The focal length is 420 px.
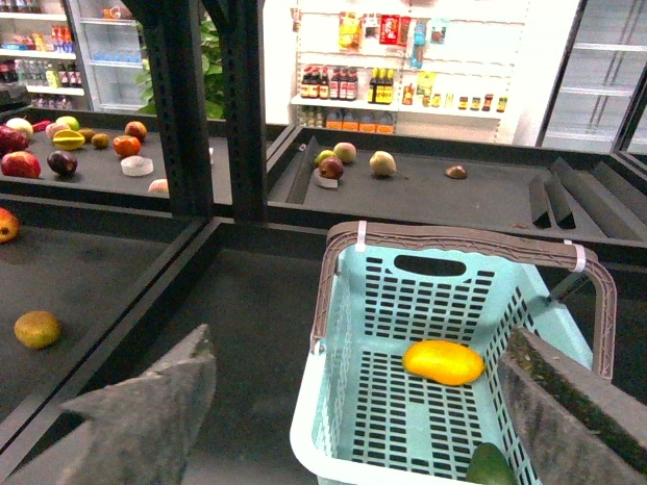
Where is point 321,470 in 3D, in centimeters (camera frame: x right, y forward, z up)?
(-0.2, 32.2, -18.0)

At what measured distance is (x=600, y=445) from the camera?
0.070 metres

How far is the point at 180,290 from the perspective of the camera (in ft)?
2.545

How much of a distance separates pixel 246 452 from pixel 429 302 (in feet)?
1.106

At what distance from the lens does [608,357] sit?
382 mm

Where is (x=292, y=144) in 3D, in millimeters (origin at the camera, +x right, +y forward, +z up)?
(-111, 1484, 349)

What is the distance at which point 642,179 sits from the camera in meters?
1.308

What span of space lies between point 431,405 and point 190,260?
0.510 metres

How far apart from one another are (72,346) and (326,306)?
1.638ft

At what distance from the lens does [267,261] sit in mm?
916

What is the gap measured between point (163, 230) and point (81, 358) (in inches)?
16.72

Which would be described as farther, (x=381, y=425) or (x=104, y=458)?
(x=381, y=425)

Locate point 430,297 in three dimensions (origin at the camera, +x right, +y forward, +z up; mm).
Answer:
(165, 638, -84)

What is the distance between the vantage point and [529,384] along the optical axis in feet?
0.293

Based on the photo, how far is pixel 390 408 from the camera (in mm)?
577

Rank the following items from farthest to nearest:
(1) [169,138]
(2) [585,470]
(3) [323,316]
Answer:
(1) [169,138]
(3) [323,316]
(2) [585,470]

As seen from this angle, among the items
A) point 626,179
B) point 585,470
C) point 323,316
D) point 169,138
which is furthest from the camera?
point 626,179

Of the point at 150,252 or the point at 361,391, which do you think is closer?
the point at 361,391

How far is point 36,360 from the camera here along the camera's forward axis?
640mm

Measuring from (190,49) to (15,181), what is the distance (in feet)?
2.099

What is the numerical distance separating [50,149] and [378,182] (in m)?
1.187

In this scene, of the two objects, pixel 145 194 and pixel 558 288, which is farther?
pixel 145 194

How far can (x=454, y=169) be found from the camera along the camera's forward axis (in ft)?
4.678
